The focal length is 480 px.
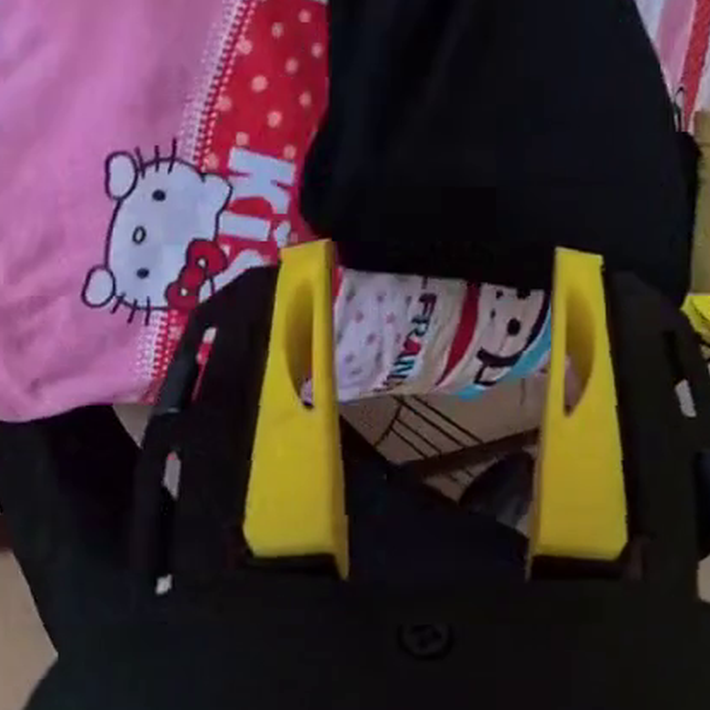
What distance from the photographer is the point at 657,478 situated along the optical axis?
6.7 centimetres

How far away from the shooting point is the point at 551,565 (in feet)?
0.21

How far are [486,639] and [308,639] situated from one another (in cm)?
2.1

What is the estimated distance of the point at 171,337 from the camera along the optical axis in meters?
0.20

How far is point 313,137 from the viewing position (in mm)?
201

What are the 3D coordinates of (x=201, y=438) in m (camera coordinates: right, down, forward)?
(-0.027, 0.015, 0.085)

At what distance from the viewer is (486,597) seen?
5.5 cm

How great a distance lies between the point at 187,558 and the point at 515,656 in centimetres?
4.8

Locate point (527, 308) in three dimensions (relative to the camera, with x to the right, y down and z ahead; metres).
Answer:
(0.126, -0.032, 0.338)

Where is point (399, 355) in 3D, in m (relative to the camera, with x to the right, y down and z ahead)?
(0.026, 0.000, 0.285)

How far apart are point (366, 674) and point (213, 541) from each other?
32 millimetres

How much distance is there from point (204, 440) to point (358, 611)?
0.04m

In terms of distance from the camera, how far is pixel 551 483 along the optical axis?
7.1 centimetres

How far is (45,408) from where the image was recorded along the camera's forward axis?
7.37 inches

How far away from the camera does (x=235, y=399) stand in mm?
90

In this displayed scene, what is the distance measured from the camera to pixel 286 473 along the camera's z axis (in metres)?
0.08
